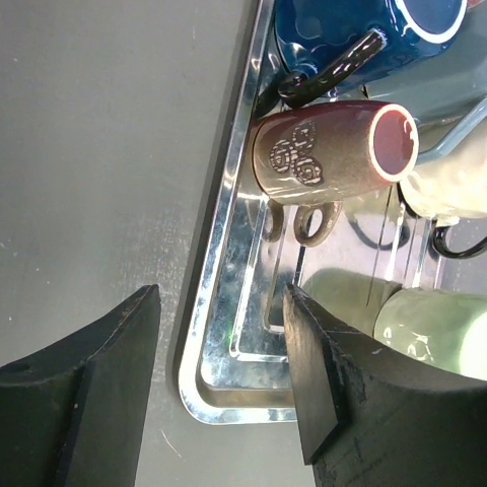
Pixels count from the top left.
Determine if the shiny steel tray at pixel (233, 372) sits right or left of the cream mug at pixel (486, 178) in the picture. Left
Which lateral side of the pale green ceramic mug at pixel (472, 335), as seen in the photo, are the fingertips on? Left
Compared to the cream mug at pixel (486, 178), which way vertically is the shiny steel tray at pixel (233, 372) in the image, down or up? Down
